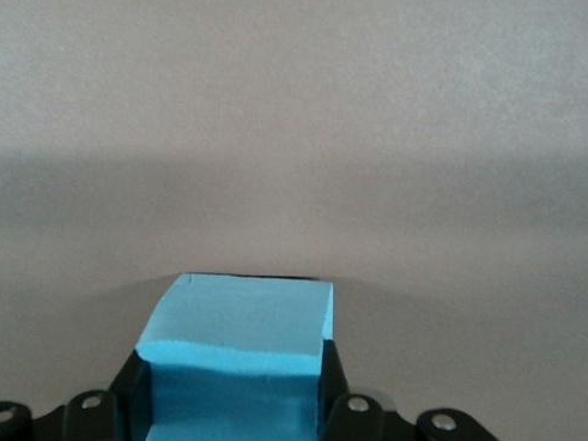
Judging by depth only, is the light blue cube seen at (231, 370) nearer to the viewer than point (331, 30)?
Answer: Yes
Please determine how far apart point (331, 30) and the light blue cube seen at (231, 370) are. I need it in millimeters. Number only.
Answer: 126
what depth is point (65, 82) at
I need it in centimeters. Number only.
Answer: 17.3
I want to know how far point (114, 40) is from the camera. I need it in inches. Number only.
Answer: 6.7
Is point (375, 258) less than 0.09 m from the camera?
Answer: No
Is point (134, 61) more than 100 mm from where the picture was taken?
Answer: Yes
